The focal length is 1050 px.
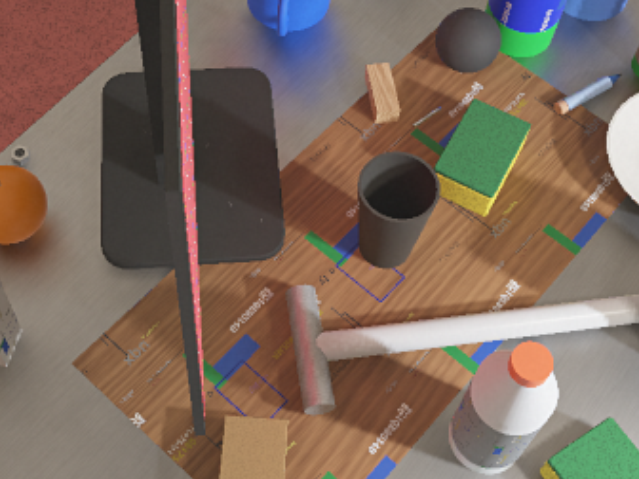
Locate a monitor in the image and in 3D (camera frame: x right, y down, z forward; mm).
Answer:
[219, 122], at (-99, -115, 1030)

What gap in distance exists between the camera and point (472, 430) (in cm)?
83.5

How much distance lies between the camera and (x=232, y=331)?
3.076ft

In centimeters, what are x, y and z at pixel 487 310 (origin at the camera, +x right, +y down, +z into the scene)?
(15.2, 6.4, 96.3)

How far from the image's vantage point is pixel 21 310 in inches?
36.79

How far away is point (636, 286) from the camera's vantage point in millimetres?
985

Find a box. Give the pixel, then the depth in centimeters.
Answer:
[251, 470], 85.4 centimeters

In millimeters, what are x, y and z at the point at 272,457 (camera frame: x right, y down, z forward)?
(-38, 175, 860)

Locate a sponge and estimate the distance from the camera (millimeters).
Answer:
(480,156), 993 millimeters

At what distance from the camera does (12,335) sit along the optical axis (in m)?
0.90

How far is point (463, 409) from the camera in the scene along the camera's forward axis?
84.5 centimetres

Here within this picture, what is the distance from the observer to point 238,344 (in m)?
0.93

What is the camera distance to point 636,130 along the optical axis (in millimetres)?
1054
